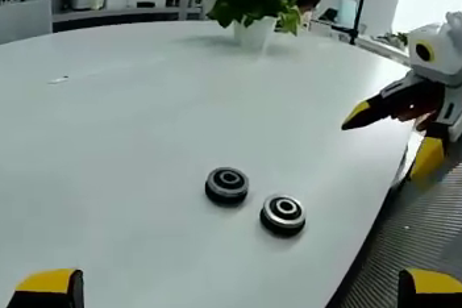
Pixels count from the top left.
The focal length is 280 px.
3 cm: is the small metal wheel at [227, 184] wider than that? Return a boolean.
True

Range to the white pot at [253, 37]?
~90.0 cm

